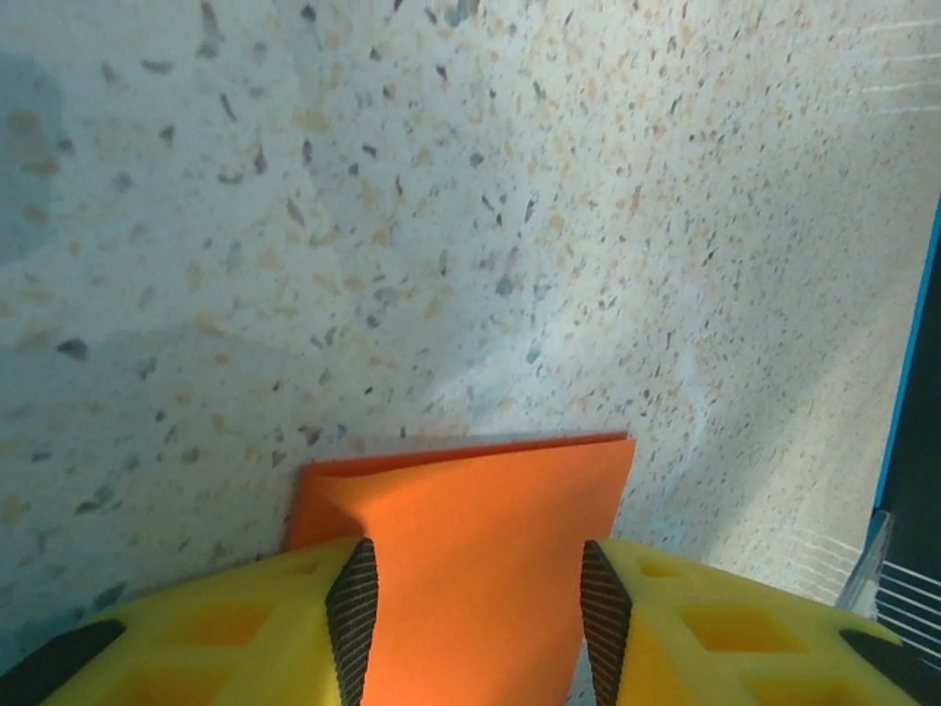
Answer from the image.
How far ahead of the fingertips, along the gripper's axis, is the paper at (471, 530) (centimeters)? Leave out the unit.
2

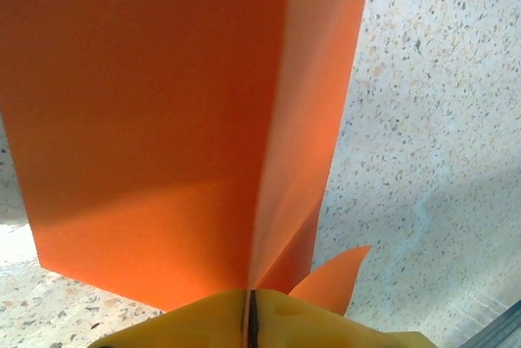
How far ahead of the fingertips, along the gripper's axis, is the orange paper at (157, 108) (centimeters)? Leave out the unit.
3

